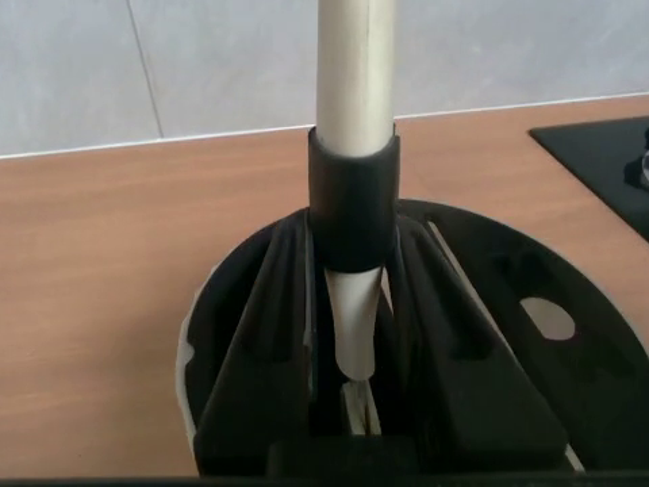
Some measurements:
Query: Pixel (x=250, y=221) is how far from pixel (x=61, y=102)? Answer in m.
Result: 0.282 m
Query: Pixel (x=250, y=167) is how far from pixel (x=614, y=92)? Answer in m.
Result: 0.613 m
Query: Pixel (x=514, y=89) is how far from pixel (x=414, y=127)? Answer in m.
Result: 0.176 m
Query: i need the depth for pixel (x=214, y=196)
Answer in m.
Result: 0.494 m
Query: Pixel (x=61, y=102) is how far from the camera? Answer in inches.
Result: 20.5 in
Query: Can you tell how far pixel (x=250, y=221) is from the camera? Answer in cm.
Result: 46.8 cm
